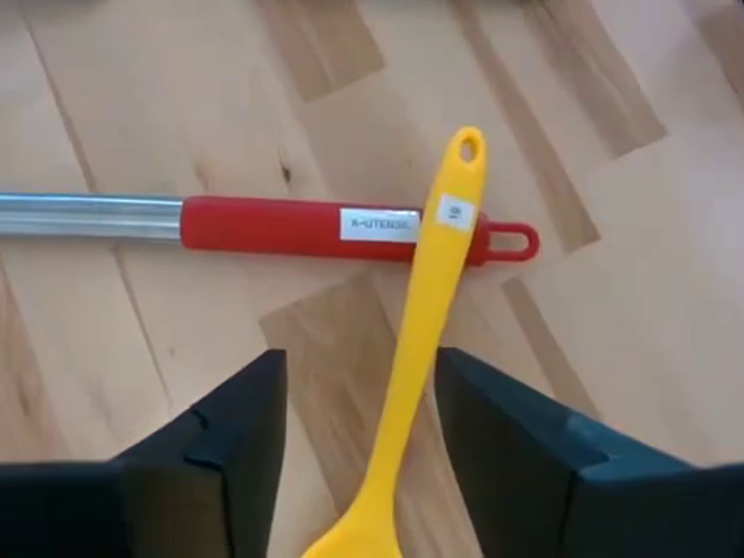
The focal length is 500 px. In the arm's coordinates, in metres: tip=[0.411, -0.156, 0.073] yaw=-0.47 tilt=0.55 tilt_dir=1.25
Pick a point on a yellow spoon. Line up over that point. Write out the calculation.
Yellow spoon: pixel (414, 332)
Where the gripper would land: (368, 377)
Offset right in the picture ≈ 0.016 m
Offset up in the picture ≈ 0.015 m
Picture right, in the arm's axes = (cos(yaw), sin(yaw)) = (cos(-0.47), sin(-0.47)) = (0.892, -0.453)
Picture up, in the arm's axes = (-sin(yaw), cos(yaw)) = (0.453, 0.892)
Move = offset right × picture right + offset up × picture up = 0.016 × (0.892, -0.453) + 0.015 × (0.453, 0.892) = (0.021, 0.006) m
New position = tip + move = (0.411, -0.156) + (0.021, 0.006) = (0.432, -0.150) m
Length of the move = √(0.021² + 0.006²) = 0.022 m
Lined up before the move (within 0.02 m)? 0.022 ≥ 0.02, so no
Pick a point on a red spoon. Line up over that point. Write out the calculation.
Red spoon: pixel (289, 220)
Where the gripper would land: (368, 377)
Offset right in the picture ≈ -0.027 m
Offset up in the picture ≈ 0.056 m
Picture right, in the arm's axes = (cos(yaw), sin(yaw)) = (cos(-0.47), sin(-0.47)) = (0.892, -0.453)
Picture up, in the arm's axes = (-sin(yaw), cos(yaw)) = (0.453, 0.892)
Move = offset right × picture right + offset up × picture up = -0.027 × (0.892, -0.453) + 0.056 × (0.453, 0.892) = (0.001, 0.062) m
New position = tip + move = (0.411, -0.156) + (0.001, 0.062) = (0.412, -0.094) m
Length of the move = √(0.001² + 0.062²) = 0.062 m
Lined up before the move (within 0.02 m)? 0.062 ≥ 0.02, so no
